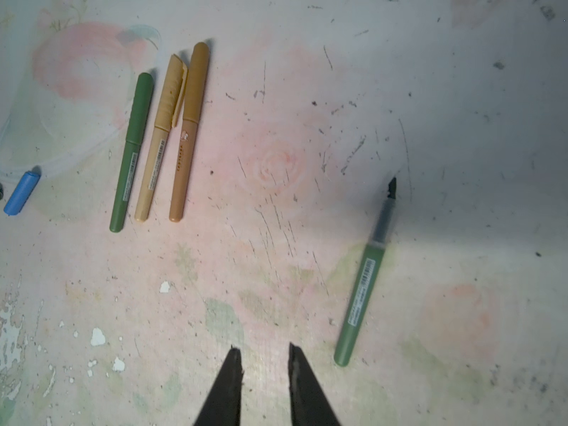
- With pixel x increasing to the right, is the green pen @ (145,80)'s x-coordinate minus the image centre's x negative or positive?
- Negative
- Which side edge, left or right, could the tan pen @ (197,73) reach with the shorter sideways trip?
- Left
